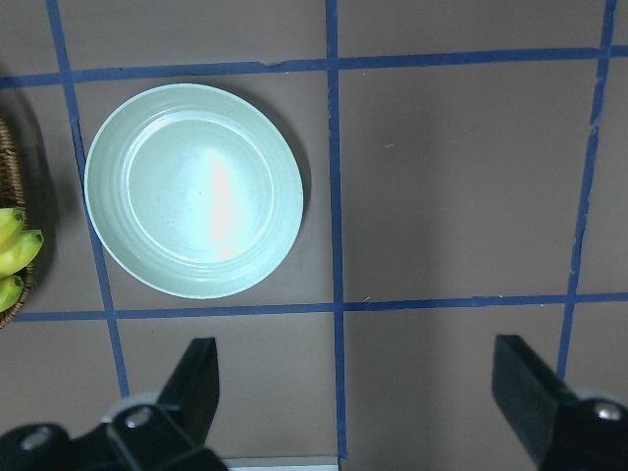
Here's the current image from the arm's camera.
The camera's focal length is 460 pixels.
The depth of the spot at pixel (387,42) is 0.40m.
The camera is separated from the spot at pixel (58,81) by 0.41m.
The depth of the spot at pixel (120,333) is 0.49m.
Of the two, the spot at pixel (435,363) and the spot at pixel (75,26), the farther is the spot at pixel (435,363).
